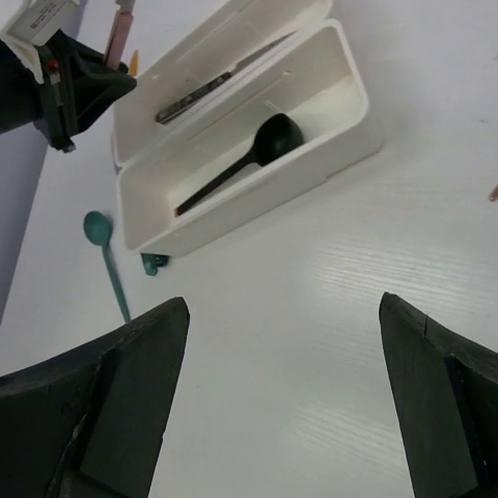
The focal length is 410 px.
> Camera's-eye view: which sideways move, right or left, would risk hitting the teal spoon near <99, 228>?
Left.
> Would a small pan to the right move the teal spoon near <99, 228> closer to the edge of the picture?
Yes.
